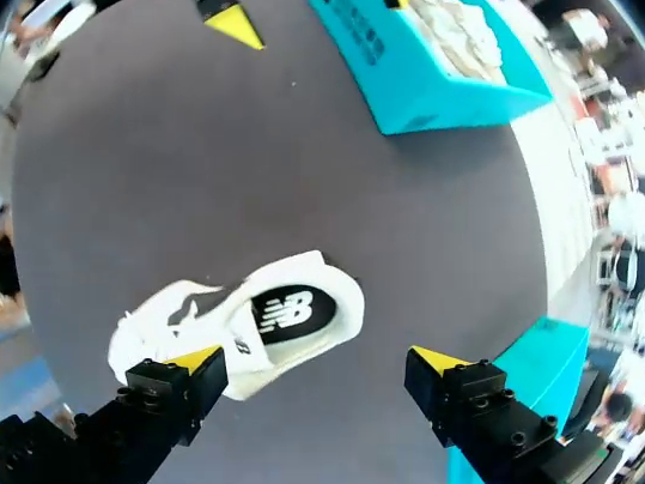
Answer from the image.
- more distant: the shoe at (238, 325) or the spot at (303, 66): the spot at (303, 66)
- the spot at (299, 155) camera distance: 284 millimeters
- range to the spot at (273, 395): 269 millimeters
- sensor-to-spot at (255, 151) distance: 274 millimeters
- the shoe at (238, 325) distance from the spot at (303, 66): 329 millimeters
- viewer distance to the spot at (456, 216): 327 millimeters
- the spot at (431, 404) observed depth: 72 millimeters
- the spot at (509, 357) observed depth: 328 millimeters
